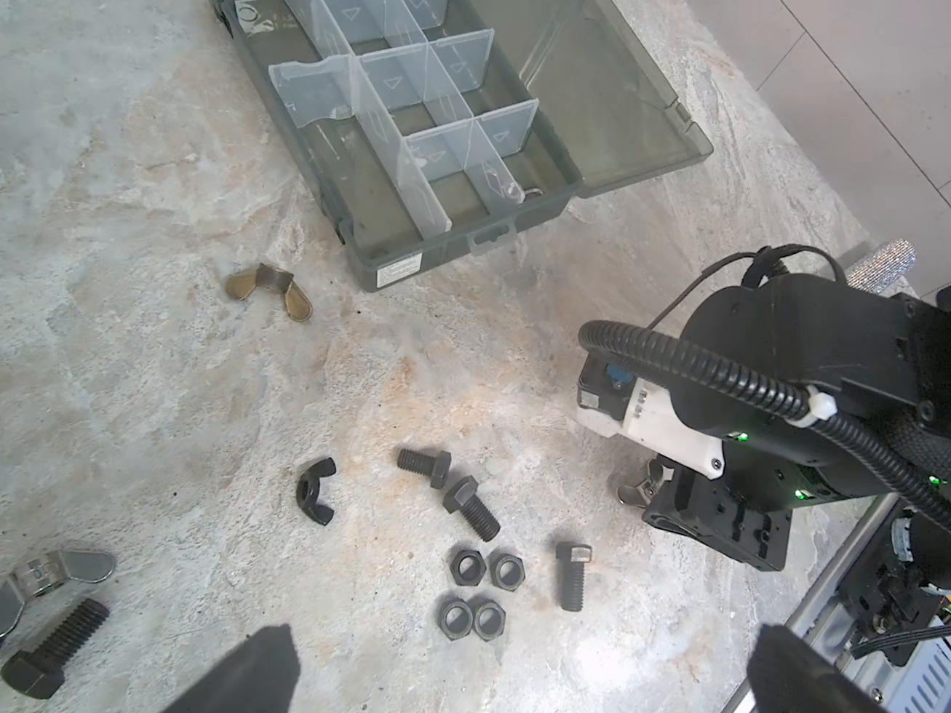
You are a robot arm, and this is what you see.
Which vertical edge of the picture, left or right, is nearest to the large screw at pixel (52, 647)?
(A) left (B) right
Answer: (A) left
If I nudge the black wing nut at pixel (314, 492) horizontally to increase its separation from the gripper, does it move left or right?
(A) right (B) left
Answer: (B) left
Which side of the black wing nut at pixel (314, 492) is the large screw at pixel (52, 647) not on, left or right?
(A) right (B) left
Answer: (A) right
